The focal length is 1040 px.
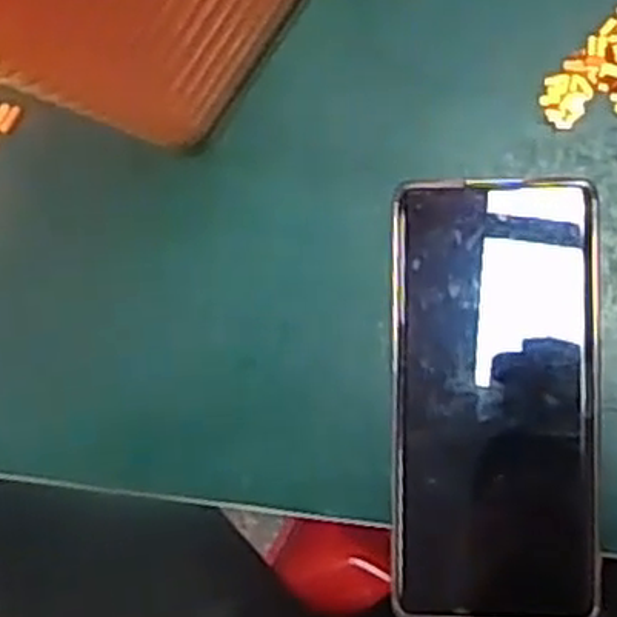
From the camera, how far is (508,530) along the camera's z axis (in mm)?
377

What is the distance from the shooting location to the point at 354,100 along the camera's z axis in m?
0.395

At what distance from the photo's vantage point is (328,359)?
0.402 metres

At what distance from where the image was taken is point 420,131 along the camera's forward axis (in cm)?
39.2

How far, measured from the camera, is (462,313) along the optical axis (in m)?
0.384

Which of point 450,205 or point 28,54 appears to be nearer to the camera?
point 28,54

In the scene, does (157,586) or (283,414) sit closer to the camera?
(283,414)

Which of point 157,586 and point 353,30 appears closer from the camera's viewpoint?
point 353,30

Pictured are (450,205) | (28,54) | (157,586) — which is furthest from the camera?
(157,586)

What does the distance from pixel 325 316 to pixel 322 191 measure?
48 mm

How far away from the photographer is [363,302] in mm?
395

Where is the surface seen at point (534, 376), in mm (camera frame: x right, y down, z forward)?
(83, 25, 377)

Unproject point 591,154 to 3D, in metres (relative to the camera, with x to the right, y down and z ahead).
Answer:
(0.105, -0.057, 0.383)

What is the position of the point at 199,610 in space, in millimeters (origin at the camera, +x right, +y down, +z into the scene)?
(-63, 174, 605)

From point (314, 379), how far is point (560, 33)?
0.529ft

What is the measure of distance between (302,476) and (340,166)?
120 mm

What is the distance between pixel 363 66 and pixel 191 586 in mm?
341

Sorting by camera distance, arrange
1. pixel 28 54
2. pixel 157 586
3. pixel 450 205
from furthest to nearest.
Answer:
pixel 157 586, pixel 450 205, pixel 28 54

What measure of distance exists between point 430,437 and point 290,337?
0.224 ft

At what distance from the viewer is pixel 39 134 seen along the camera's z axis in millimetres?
426

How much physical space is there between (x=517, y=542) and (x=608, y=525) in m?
0.034

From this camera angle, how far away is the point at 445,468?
1.258ft

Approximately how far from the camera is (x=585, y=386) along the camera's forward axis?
37.4cm
